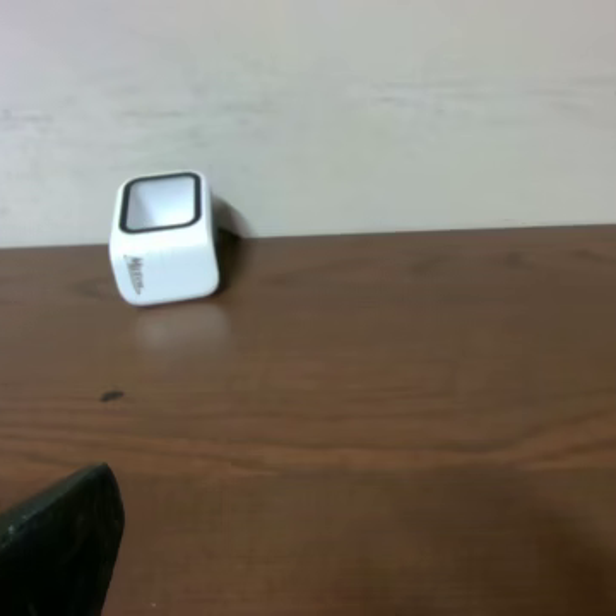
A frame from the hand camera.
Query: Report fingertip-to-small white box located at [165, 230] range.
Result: 0.439m
